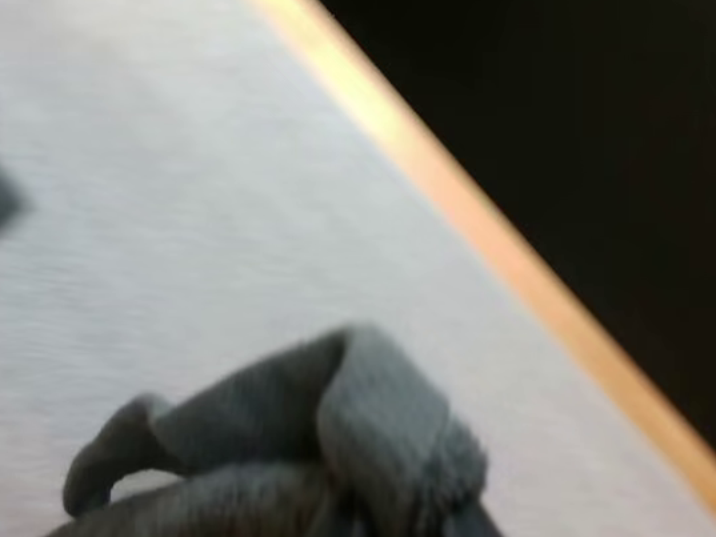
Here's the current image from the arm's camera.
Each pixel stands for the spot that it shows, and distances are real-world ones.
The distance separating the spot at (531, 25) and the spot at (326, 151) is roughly 10 in.
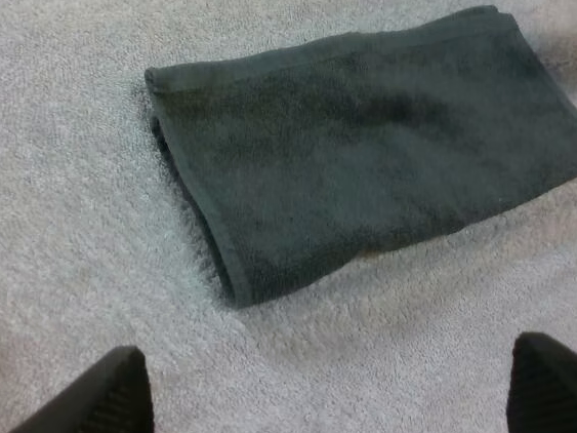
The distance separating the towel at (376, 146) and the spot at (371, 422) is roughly 7 in.
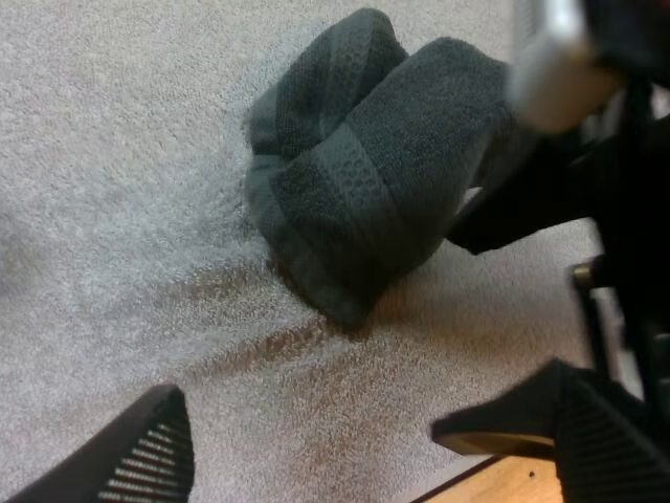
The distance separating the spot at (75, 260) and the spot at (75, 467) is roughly 11 in.
